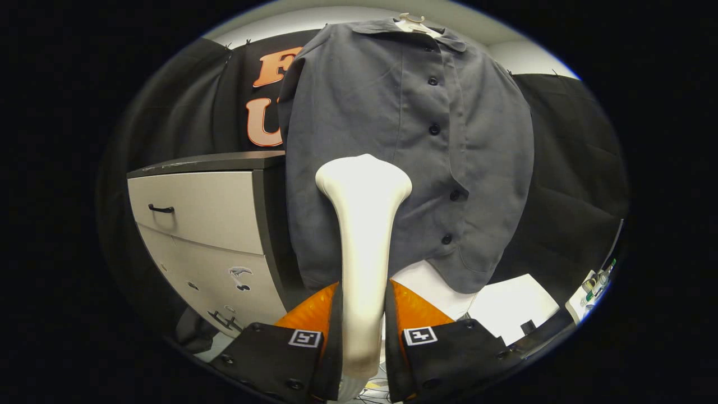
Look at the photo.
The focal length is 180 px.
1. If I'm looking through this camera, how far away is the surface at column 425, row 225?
approx. 9.9in
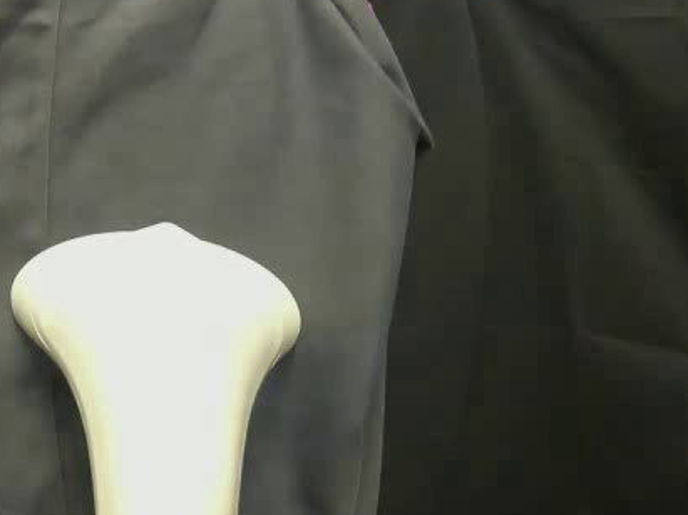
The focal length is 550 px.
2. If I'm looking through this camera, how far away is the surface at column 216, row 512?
approx. 4.7in
